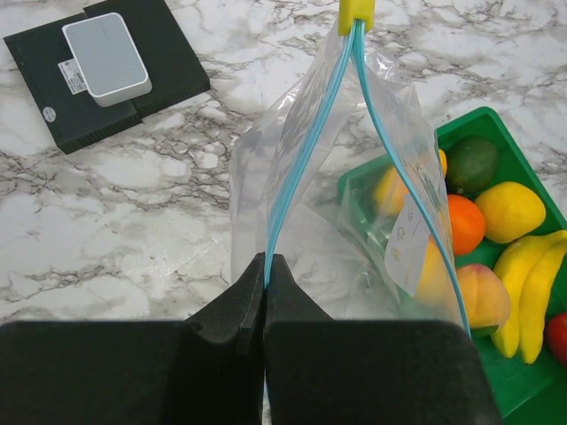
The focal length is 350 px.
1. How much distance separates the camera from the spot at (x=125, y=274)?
40.5 centimeters.
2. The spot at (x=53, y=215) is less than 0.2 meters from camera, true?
No.
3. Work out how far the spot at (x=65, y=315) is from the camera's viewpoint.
38.6 centimeters.
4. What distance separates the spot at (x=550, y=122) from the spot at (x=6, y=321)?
78.8 centimeters.
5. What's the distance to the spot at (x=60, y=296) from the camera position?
39.0 centimeters.
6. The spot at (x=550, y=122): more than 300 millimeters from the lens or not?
Yes.
